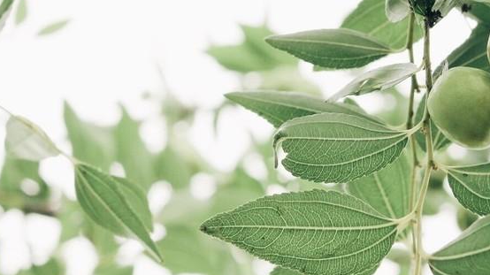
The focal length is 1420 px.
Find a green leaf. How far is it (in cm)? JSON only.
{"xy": [310, 232], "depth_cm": 38.8}
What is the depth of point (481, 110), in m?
0.39
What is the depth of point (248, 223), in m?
0.38
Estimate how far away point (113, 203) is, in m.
0.50
